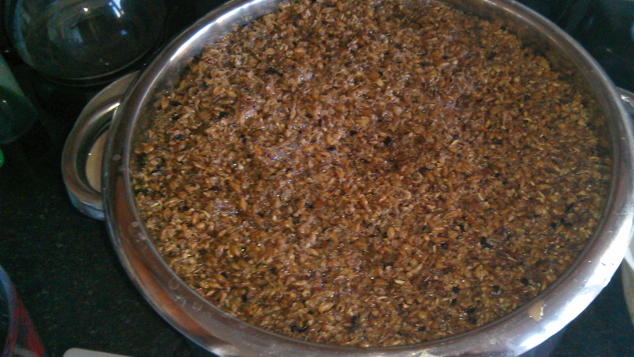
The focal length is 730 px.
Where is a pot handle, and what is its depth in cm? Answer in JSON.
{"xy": [84, 144], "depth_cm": 48.5}
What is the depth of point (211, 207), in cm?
49.3
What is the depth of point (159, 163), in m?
0.502
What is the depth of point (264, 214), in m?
0.499
